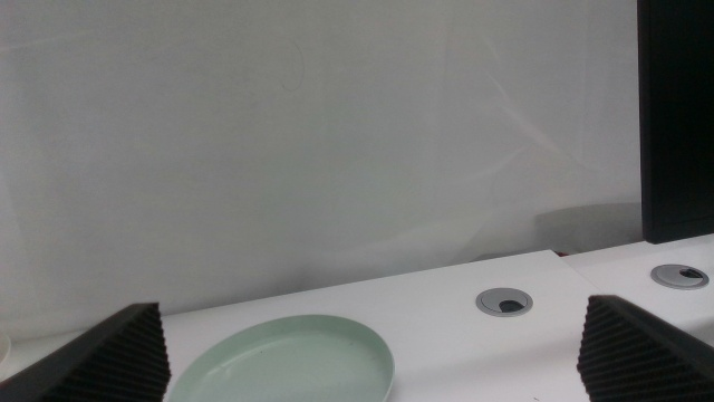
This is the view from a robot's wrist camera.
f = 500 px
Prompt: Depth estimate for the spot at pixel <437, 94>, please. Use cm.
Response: 58.8 cm from the camera.

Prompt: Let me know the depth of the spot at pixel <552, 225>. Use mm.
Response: That's 677 mm.

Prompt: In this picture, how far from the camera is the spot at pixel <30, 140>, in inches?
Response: 20.4 in or so.

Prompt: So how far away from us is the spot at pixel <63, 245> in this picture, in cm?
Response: The camera is 55.4 cm from the spot at pixel <63, 245>.

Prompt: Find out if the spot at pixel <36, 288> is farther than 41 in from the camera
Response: No.

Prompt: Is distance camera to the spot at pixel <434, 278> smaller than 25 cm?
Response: No.

